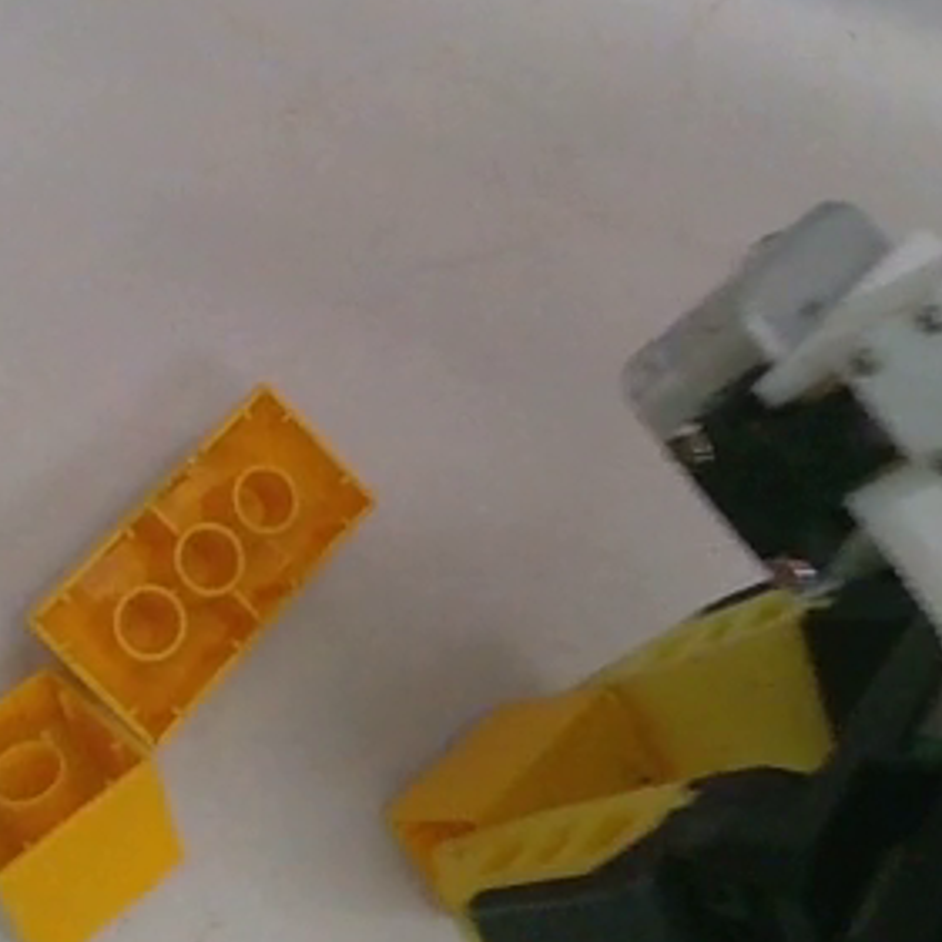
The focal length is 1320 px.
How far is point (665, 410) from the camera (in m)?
0.165
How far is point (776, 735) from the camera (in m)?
0.232
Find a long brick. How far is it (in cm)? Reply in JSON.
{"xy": [206, 558], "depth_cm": 23.9}
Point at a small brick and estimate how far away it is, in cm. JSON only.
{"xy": [38, 816], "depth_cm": 21.4}
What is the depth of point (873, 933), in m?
0.154
